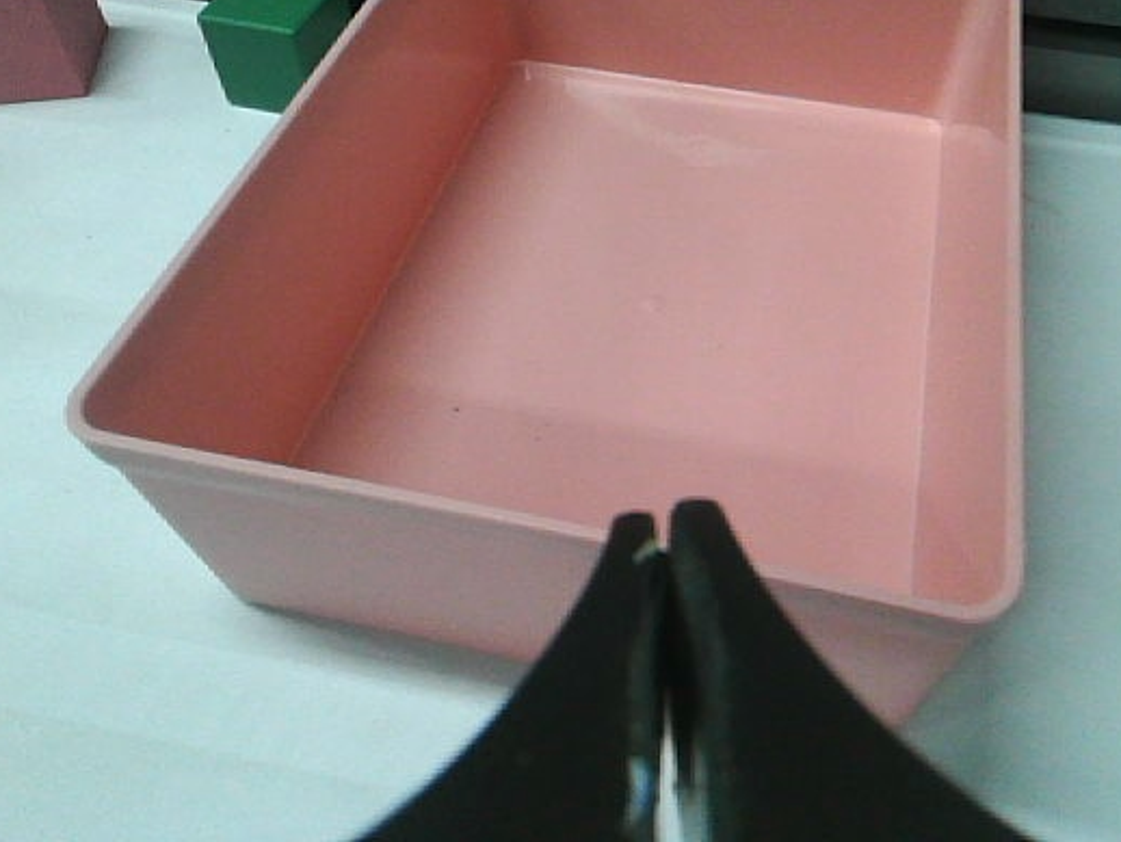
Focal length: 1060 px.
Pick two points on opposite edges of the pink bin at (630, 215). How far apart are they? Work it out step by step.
Real size ≈ 23.8 cm
Edges: (197, 232), (1019, 327)
Apparent size = √((1019 − 197)² + (327 − 232)²) = 827 px
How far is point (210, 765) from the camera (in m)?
0.309
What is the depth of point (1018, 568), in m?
0.245
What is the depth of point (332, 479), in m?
0.259
